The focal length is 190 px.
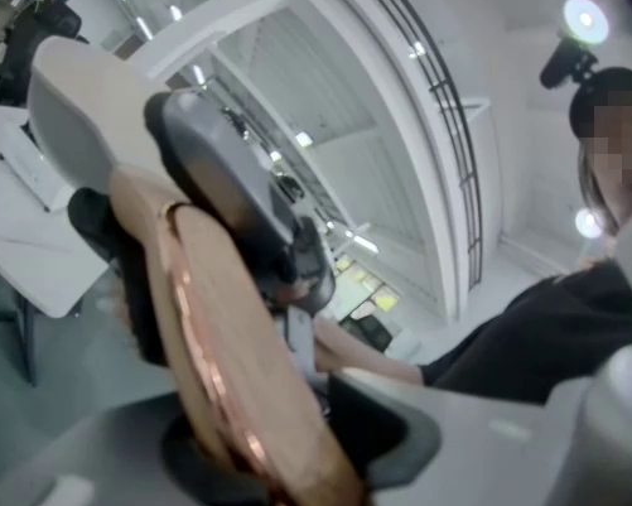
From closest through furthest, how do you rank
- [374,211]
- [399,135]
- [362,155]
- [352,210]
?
[399,135]
[362,155]
[374,211]
[352,210]

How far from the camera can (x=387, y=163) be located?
2297mm

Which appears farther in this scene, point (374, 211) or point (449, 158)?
point (374, 211)

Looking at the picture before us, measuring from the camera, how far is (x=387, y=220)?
11.204ft

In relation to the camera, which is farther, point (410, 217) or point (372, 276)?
point (372, 276)

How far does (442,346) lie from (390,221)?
275.0 cm

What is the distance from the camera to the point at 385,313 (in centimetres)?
438.4

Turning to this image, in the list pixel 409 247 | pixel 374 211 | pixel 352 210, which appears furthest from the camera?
pixel 352 210

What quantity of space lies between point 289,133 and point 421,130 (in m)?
1.202

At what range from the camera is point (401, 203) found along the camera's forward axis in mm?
2688

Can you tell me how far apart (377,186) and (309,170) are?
1662 mm

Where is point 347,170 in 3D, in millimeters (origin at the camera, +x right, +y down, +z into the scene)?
(560, -1441, 3266)

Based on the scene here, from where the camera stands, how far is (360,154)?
2614 millimetres

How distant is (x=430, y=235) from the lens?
2226mm

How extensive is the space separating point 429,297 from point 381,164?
10.503 feet

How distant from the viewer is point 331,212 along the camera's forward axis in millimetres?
2077

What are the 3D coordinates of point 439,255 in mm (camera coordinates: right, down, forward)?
(1635, 0, 2328)

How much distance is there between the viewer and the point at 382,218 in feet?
11.646

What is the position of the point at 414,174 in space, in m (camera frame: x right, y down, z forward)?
(0.954, -0.771, 1.732)

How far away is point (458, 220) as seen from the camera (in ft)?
6.737

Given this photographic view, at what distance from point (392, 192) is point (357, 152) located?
759mm

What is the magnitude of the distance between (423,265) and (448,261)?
0.922 metres
